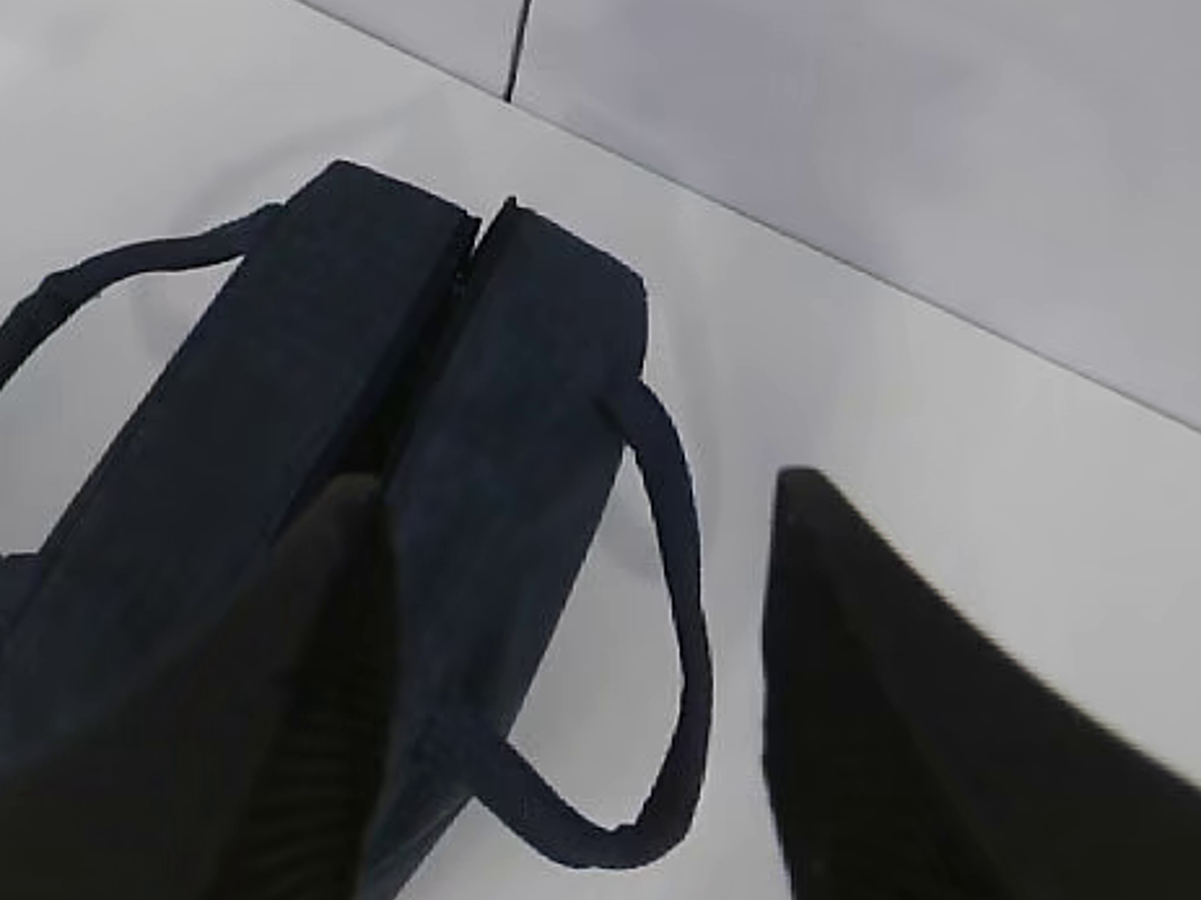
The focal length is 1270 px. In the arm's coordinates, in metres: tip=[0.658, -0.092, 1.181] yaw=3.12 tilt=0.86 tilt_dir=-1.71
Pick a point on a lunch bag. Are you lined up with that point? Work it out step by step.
Lunch bag: at (481, 405)
Going straight down, the gripper lands at: (425, 768)
Offset right in the picture ≈ 0.012 m
Offset up in the picture ≈ 0.098 m
Picture right, in the arm's axes = (cos(yaw), sin(yaw)) = (cos(3.12), sin(3.12)) = (-1.000, 0.022)
Picture up, in the arm's axes = (-sin(yaw), cos(yaw)) = (-0.022, -1.000)
Move = offset right × picture right + offset up × picture up = 0.012 × (-1.000, 0.022) + 0.098 × (-0.022, -1.000) = (-0.014, -0.098) m
Target = tip + move = (0.658, -0.092) + (-0.014, -0.098) = (0.644, -0.190) m
Length of the move = √((-0.014)² + (-0.098)²) = 0.099 m
Lined up (within 0.02 m)? 0.099 ≥ 0.02, so no
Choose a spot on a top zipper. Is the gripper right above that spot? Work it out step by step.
Top zipper: at (457, 296)
Going straight down, the gripper lands at: (425, 768)
Offset right in the picture ≈ 0.004 m
Offset up in the picture ≈ 0.138 m
Picture right, in the arm's axes = (cos(yaw), sin(yaw)) = (cos(3.12), sin(3.12)) = (-1.000, 0.022)
Picture up, in the arm's axes = (-sin(yaw), cos(yaw)) = (-0.022, -1.000)
Move = offset right × picture right + offset up × picture up = 0.004 × (-1.000, 0.022) + 0.138 × (-0.022, -1.000) = (-0.007, -0.138) m
Target = tip + move = (0.658, -0.092) + (-0.007, -0.138) = (0.651, -0.230) m
Length of the move = √((-0.007)² + (-0.138)²) = 0.138 m
Lined up (within 0.02 m)? 0.138 ≥ 0.02, so no
